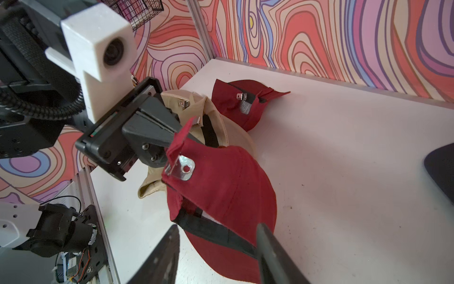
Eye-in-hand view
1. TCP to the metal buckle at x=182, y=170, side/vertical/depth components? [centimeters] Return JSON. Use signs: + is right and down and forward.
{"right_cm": -3.0, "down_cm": -1.3, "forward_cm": 3.9}
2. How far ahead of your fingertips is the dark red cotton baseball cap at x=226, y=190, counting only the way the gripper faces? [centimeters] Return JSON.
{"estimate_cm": 3.9}
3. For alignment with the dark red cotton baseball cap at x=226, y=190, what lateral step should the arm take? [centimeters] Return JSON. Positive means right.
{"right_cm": 0.5}
